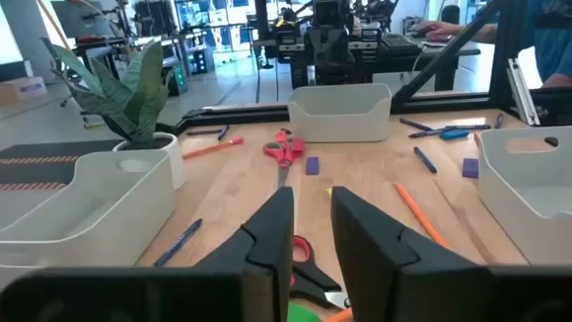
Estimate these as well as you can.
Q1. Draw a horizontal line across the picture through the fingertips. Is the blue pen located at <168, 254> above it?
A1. No.

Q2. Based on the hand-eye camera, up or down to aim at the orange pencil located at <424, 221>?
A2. down

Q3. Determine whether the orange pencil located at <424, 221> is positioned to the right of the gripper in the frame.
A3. Yes.

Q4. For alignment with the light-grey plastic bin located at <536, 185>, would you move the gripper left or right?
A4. right

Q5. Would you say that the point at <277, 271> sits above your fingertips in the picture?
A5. No.

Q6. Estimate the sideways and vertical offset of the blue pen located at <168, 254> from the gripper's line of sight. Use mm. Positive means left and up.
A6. [139, -177]

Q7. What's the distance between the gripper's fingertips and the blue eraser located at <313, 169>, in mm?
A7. 402

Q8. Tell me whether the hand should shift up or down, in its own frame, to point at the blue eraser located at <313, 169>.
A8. down

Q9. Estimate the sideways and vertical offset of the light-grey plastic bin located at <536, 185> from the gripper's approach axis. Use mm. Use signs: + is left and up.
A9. [-310, -127]

